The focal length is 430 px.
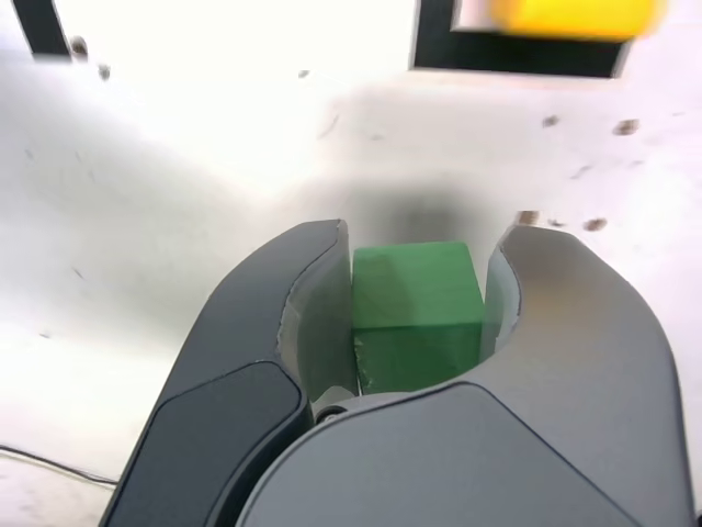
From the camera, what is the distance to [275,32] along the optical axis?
200mm

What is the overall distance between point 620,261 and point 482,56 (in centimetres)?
15.1

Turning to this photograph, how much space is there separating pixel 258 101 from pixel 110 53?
0.075 metres

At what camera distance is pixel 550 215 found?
0.242m

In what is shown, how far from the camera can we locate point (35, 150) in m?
0.241

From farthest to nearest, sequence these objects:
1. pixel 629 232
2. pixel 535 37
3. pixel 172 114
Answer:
pixel 629 232, pixel 172 114, pixel 535 37

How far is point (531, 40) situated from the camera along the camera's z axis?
195 millimetres

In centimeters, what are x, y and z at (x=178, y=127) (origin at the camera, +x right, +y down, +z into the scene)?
(-9.1, -7.3, 22.8)

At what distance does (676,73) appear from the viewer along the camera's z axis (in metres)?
0.199

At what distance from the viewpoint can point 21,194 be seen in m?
0.257

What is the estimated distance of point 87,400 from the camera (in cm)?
36.6

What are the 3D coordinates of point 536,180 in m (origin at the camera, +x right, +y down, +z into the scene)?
(0.103, -0.045, 0.232)

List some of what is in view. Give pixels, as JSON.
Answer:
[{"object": "yellow cube", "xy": [574, 17]}]

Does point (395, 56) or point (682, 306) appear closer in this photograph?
point (395, 56)

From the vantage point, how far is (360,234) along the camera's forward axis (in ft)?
0.844

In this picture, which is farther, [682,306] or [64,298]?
[64,298]

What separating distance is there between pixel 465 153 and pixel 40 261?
0.923ft
